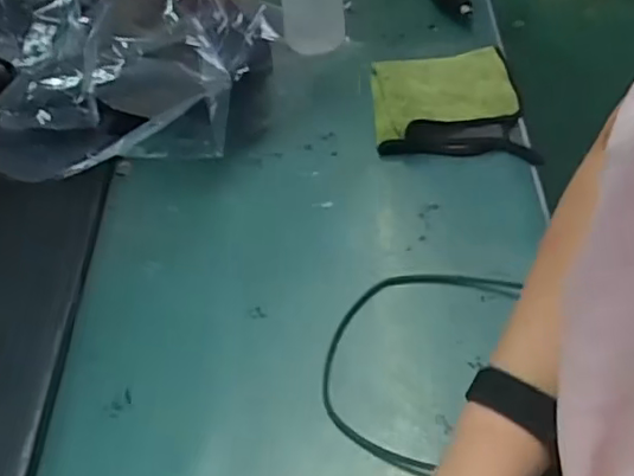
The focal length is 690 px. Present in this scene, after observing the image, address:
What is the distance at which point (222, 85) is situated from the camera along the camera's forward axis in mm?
632

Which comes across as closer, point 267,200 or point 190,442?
point 190,442

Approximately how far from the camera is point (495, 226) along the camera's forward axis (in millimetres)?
648

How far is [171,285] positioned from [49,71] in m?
0.243

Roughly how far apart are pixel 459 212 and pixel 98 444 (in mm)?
376

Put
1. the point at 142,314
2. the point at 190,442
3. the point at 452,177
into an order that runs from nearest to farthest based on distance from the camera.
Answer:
the point at 190,442
the point at 142,314
the point at 452,177

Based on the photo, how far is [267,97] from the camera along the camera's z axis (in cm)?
73.7

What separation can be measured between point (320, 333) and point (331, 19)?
377mm

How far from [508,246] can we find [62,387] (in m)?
0.414

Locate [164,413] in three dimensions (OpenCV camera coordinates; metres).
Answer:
(-0.123, 0.141, 0.573)

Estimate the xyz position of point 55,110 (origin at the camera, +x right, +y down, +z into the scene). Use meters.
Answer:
(-0.247, -0.121, 0.645)

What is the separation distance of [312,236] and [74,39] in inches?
12.72

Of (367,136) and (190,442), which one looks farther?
(367,136)

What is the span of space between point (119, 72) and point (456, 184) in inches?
13.43

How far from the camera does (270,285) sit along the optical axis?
641 mm

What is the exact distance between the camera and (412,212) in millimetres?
676

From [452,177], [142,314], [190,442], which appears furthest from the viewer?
[452,177]

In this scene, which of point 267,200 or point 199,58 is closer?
point 199,58

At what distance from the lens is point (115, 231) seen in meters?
0.689

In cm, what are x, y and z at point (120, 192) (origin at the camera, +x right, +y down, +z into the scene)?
(-20.2, -4.8, 71.1)

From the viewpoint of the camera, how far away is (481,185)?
0.684 meters

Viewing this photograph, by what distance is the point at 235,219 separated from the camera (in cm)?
68.7

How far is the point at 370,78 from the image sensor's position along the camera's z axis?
0.781 m
